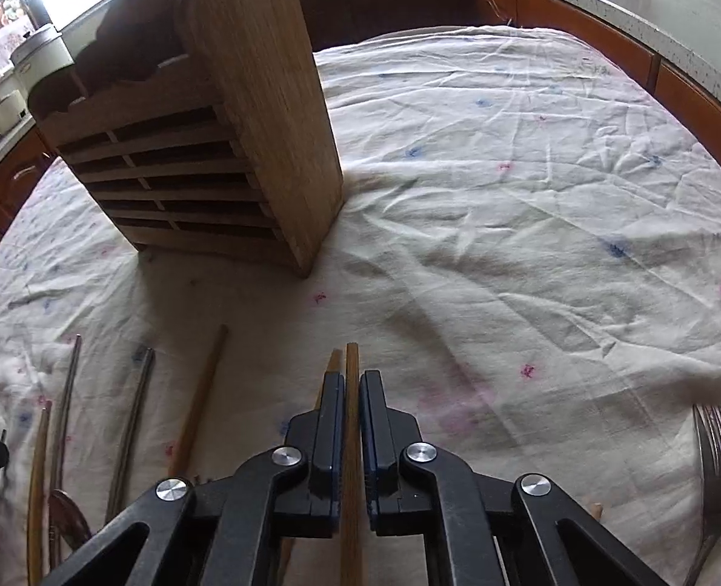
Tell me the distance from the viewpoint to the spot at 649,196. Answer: 16.7 cm.
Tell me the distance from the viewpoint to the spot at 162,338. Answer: 17.7 cm.
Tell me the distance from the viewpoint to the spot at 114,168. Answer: 15.4 cm.
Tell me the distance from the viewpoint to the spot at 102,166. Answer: 15.7 cm.
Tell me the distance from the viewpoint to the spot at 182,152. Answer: 13.5 cm.
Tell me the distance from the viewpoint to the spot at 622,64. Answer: 33.0 cm.
